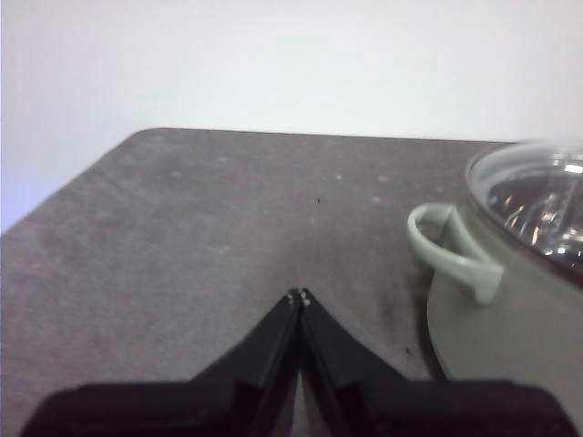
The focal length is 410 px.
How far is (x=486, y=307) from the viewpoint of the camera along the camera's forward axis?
0.23 m

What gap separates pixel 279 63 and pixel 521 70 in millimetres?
412

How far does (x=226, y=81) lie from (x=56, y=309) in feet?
1.67

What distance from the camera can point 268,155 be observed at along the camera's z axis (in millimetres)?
685

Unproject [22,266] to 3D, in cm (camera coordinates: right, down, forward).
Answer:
(-27.0, 4.6, 40.7)

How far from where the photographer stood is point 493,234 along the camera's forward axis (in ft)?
0.73

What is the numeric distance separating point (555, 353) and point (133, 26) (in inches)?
29.41

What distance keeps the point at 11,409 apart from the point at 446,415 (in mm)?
318

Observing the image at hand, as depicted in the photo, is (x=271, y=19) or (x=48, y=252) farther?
(x=271, y=19)

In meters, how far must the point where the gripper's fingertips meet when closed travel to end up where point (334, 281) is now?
0.27

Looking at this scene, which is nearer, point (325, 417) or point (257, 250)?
point (325, 417)

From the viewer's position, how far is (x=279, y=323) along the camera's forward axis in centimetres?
10.5

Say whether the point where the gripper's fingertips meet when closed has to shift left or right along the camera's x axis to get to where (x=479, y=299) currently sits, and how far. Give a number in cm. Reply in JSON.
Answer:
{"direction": "right", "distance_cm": 9.7}

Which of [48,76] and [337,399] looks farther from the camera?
[48,76]

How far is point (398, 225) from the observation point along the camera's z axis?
491 mm

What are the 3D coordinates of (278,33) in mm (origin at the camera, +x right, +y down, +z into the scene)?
(-34, -311, 694)

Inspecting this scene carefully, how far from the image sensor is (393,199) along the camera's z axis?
21.63 inches

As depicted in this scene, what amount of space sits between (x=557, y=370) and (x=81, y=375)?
0.976 feet

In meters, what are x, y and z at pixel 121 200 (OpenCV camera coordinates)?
(-0.227, -0.024, 0.534)

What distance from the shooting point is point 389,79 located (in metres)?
0.72

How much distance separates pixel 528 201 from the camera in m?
0.32

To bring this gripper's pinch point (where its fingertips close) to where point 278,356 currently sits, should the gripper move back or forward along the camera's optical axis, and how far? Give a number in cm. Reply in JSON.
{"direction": "back", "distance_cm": 4.3}

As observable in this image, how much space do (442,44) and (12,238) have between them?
67.5 centimetres

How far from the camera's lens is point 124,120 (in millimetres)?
785

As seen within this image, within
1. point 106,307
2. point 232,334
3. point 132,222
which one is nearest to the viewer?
point 232,334

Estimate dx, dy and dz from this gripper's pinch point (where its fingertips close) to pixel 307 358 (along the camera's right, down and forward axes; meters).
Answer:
(0.002, 0.008, -0.030)

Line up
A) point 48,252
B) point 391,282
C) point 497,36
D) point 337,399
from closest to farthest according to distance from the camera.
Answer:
point 337,399 → point 391,282 → point 48,252 → point 497,36
